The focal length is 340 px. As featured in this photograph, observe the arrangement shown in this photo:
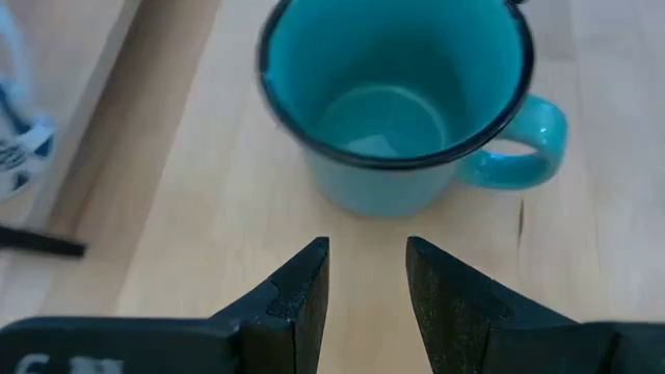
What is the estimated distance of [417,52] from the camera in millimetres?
184

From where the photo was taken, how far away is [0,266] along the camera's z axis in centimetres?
21.6

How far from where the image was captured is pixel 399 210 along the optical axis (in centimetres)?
17.8

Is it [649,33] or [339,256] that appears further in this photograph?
[649,33]

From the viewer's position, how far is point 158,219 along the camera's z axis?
22.0 cm

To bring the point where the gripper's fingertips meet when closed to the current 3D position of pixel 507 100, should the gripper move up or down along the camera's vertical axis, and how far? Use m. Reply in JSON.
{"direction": "up", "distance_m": 0.054}

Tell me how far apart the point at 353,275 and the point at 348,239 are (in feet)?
0.073

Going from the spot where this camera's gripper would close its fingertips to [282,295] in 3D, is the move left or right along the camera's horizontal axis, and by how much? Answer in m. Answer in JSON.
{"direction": "left", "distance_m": 0.021}

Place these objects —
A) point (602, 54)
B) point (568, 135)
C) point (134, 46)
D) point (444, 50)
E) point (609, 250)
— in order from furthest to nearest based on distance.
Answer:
point (134, 46) > point (602, 54) > point (568, 135) > point (609, 250) > point (444, 50)

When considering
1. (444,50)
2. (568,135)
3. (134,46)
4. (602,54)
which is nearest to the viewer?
(444,50)

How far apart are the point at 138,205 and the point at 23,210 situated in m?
0.058

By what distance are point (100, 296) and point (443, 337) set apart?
0.215 metres

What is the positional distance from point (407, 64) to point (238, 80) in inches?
5.21

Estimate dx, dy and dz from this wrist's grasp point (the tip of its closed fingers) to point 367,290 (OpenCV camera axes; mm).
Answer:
(8, 39, 87)

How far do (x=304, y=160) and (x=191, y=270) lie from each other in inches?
3.94

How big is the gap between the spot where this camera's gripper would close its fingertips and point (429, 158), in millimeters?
40

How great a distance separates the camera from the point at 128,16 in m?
0.238

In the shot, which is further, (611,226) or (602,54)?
(602,54)

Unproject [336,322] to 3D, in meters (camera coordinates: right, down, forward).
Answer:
(0.000, 0.075, 0.191)

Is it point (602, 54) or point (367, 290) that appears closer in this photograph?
point (367, 290)

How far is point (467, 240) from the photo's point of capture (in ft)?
0.664

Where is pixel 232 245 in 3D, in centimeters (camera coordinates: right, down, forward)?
(-6.5, 3.5, 21.1)

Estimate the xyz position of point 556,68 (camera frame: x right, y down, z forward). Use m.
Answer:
(0.160, -0.089, 0.240)

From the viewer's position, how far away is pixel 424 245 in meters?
0.098

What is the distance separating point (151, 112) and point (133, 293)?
13.1 cm

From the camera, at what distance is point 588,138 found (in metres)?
0.220

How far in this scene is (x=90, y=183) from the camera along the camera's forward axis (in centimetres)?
23.3
